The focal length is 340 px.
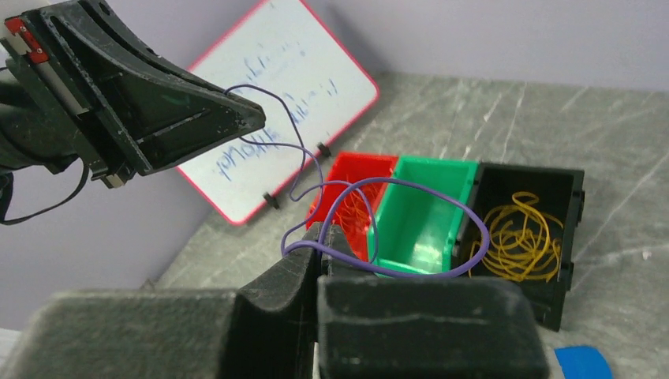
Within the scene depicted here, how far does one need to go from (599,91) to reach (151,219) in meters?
0.89

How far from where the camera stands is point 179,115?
8.68 inches

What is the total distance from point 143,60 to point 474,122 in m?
0.54

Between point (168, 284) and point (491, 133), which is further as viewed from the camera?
point (168, 284)

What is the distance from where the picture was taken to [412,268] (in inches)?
18.48

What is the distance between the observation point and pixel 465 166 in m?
0.47

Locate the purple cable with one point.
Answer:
(441,272)

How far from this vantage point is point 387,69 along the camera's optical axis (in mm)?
811

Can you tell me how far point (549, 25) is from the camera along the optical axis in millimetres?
508

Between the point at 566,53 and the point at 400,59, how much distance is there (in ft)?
1.08

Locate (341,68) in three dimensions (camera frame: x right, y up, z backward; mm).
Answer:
(3, 245, -701)

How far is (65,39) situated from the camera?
0.575 feet

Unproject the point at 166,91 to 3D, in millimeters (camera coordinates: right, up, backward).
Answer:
(-108, 60, -211)

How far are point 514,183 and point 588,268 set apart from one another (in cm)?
13.1

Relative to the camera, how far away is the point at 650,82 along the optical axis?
48.6 centimetres

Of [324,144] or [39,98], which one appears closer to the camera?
[39,98]

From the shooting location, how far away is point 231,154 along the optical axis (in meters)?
0.70

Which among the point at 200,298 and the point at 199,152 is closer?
the point at 200,298
